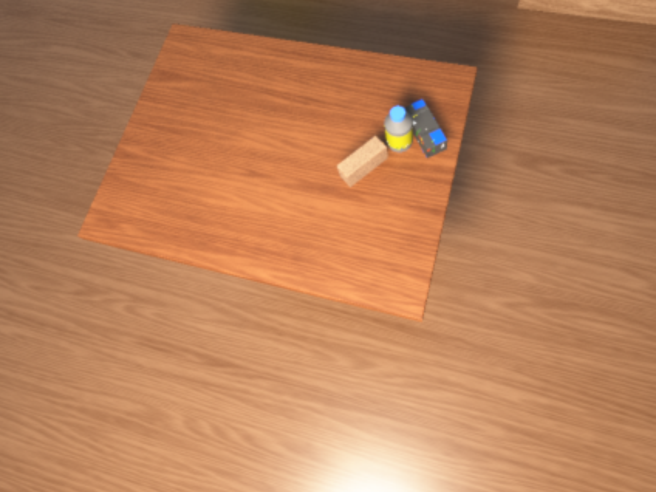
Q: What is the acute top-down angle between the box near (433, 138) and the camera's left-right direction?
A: Approx. 67 deg
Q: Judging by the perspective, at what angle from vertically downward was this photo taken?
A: Approx. 20 deg
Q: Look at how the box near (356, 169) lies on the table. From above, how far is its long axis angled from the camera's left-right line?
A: Approx. 38 deg
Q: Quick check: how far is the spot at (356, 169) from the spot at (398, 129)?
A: Approx. 12 cm
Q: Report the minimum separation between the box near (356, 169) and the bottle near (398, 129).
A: Approx. 2 cm
